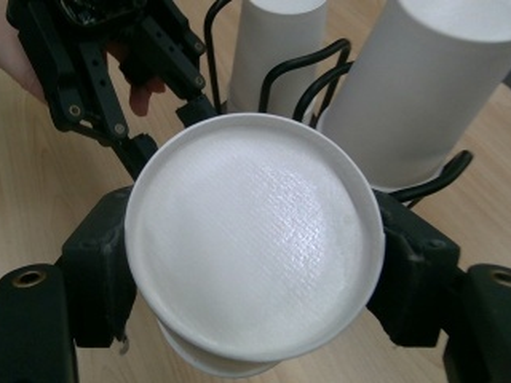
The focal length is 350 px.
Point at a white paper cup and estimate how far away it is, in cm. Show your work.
Pixel: (254, 225)
Endpoints: (137, 286), (370, 188)
Size in the image = √((370 - 137)² + (286 - 188)²) = 253 px
Actual size ≈ 5.3 cm
Depth = focal length · actual size / size in the image = 350 · 5.3 / 253 = 7.3 cm
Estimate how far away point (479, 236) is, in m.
0.290
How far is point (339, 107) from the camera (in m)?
0.190
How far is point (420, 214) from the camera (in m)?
0.302
